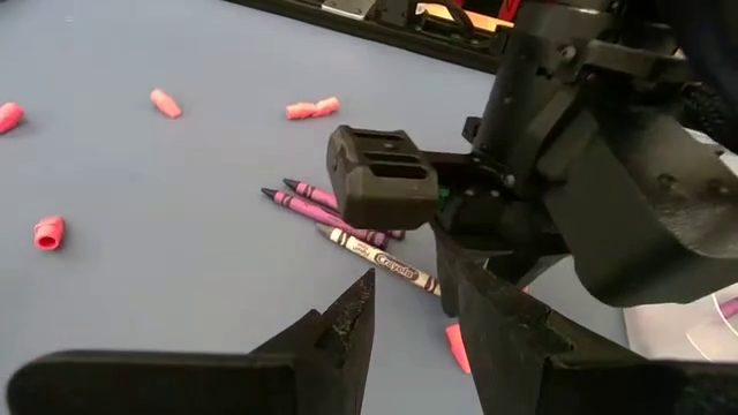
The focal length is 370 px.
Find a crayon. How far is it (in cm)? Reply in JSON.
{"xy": [298, 205], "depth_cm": 24.5}
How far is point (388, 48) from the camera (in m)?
0.416
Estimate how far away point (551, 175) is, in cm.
13.2
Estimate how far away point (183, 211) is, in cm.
23.4
